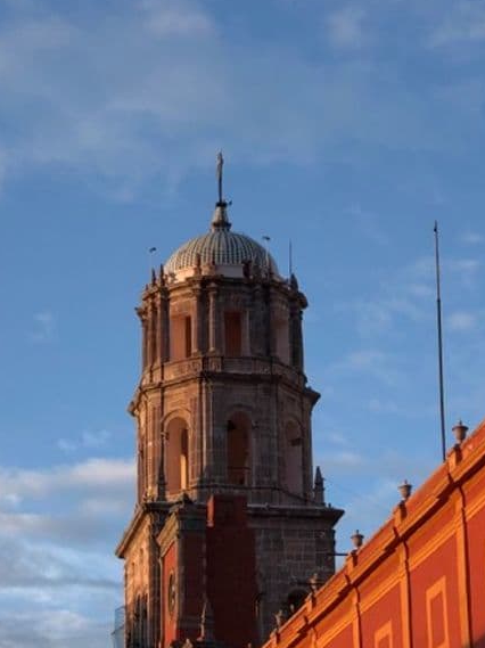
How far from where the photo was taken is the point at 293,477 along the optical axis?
70.7 m

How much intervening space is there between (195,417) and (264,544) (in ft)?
20.9

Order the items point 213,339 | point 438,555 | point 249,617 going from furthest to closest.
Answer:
1. point 213,339
2. point 249,617
3. point 438,555

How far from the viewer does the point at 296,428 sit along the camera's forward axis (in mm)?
71603

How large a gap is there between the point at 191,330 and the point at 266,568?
1126cm

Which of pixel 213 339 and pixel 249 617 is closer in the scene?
pixel 249 617

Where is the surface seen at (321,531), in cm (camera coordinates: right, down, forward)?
(315, 825, 6801)

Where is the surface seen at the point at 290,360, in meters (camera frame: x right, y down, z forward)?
(2.07, 1.56, 73.12)

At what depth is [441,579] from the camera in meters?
32.9

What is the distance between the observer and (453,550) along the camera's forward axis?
106 ft

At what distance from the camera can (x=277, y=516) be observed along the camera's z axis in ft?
223

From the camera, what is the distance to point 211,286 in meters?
72.3

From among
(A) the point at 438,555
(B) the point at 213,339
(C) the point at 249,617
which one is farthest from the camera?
(B) the point at 213,339

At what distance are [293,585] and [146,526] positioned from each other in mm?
6488

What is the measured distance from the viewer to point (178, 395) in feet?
233

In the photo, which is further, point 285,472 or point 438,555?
point 285,472

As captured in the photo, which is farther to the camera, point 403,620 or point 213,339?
point 213,339

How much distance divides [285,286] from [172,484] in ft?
32.8

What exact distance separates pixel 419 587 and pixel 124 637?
3898 centimetres

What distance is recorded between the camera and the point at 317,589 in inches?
1672

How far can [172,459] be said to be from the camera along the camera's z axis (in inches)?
2795

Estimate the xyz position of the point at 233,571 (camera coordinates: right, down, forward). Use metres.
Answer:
(-0.30, 8.87, 61.15)

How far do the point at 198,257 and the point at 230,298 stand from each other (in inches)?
103
